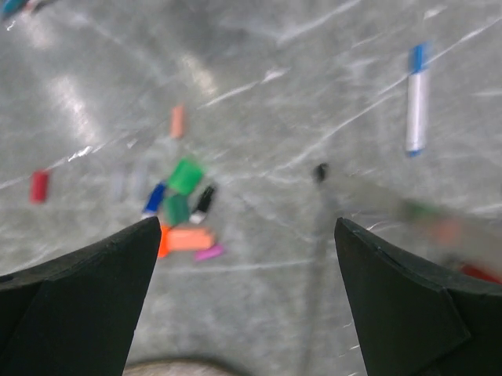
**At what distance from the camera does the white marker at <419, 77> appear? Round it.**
14 in or so.

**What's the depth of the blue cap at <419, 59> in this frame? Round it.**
14 in or so.

